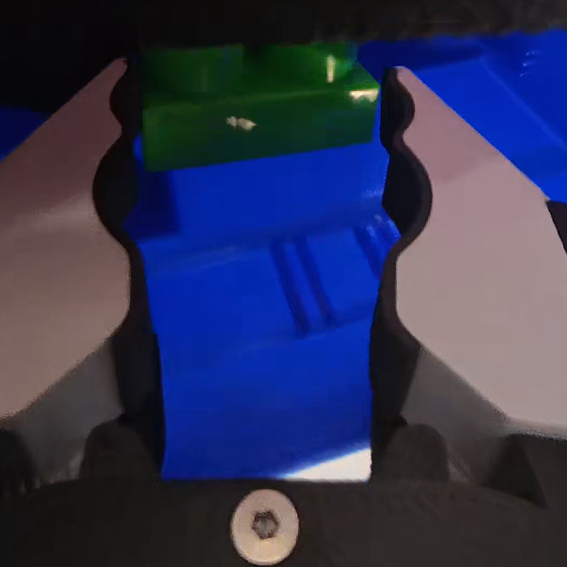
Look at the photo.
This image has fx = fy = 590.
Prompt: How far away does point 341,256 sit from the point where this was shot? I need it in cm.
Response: 15.6 cm.

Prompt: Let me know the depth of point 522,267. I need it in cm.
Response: 8.4 cm.

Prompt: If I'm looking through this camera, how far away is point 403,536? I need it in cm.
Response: 5.8 cm.

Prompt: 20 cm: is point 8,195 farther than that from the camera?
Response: No.

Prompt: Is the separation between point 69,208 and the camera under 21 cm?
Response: Yes.

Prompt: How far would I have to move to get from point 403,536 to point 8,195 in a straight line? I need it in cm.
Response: 6.9 cm.

